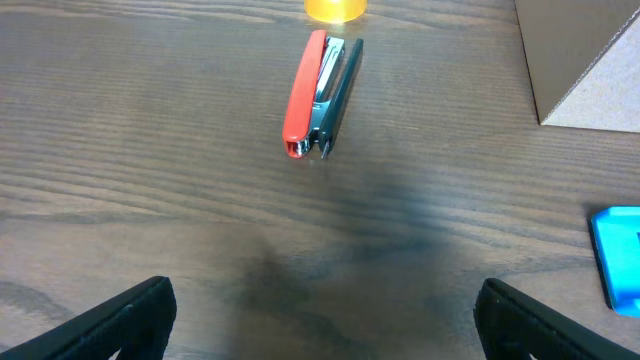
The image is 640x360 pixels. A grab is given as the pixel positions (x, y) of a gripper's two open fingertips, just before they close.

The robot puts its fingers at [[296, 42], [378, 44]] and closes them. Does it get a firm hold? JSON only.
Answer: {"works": false, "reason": "off_balance"}

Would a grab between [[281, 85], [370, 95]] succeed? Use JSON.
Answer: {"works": true}

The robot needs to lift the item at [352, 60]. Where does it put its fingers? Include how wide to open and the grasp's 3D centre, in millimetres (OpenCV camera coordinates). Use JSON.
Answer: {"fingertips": [[285, 86], [363, 98]], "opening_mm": 57, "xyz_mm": [0, -62, 228]}

